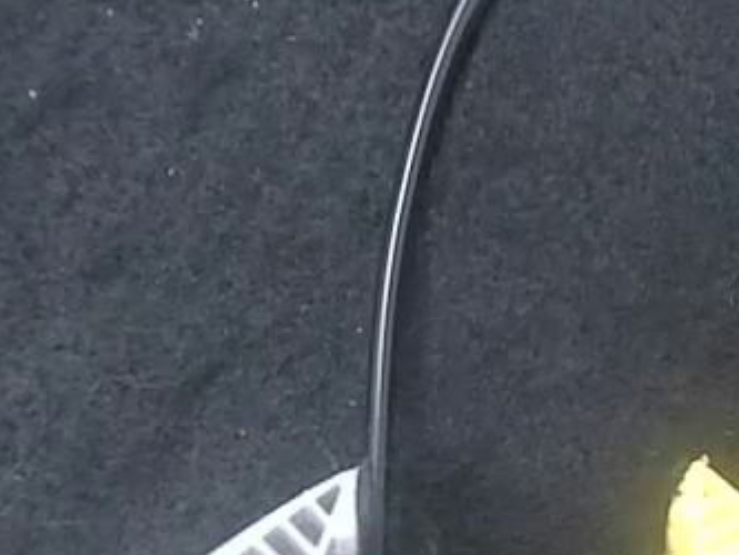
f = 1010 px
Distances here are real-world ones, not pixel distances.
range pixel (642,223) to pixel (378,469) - 5.8 centimetres
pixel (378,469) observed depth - 13.6 centimetres
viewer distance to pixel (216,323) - 14.5 centimetres
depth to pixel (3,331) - 14.2 centimetres
